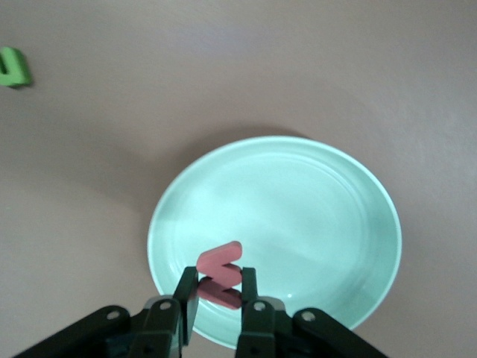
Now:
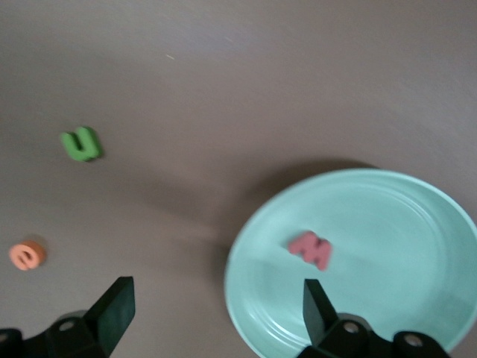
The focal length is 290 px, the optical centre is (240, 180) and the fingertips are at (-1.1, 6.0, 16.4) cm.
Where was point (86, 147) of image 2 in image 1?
[11, 71]
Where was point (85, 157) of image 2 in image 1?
[10, 82]
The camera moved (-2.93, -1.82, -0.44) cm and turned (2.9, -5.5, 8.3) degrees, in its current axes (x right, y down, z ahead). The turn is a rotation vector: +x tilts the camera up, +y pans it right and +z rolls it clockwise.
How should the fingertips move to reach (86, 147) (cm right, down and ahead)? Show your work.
In image 1: (11, 71)
Lens distortion: small
Corrected for the turn = (11, 71) rotated by (-2.9, 5.5, -8.3) degrees = (45, 123)
Disparity in x = 45 − 86 = -41 px
Pixels from centre = 45 − 240 = -195 px
Depth = (focal length × move right − pixels from centre × move ahead) ÷ disparity = (290 × (-2.93) − (-195) × (-0.44)) ÷ (-41) = (-849.7 − 85.8) ÷ (-41) = -935.5 ÷ (-41) = 22.8 cm
Right of the camera ≈ -12.3 cm
Down from the camera ≈ -2.6 cm
From the fingertips = (right, down, depth) − fingertips = (-12.3, -2.6, 22.8) − (-1.1, 6.0, 16.4) = (-11.2, -8.6, 6.4) cm
Between the fingers? no
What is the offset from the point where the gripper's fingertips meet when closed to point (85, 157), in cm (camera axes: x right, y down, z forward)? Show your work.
In image 1: (10, 82)
Lens distortion: small
Corrected for the turn = (10, 82) rotated by (-2.9, 5.5, -8.3) degrees = (45, 133)
Disparity in x = 45 − 85 = -40 px
Pixels from centre = 45 − 240 = -195 px
Depth = (focal length × move right − pixels from centre × move ahead) ÷ disparity = (290 × (-2.93) − (-195) × (-0.44)) ÷ (-40) = (-849.7 − 85.8) ÷ (-40) = -935.5 ÷ (-40) = 23.4 cm
Right of the camera = (x − centre x) × depth ÷ focal length = (85 − 240) × 23.4 ÷ 290 = -12.5 cm
Down from the camera = (y − centre y) × depth ÷ focal length = (157 − 180) × 23.4 ÷ 290 = -1.9 cm
From the fingertips = (right, down, depth) − fingertips = (-12.5, -1.9, 23.4) − (-1.1, 6.0, 16.4) = (-11.4, -7.9, 7.0) cm
Between the fingers? no
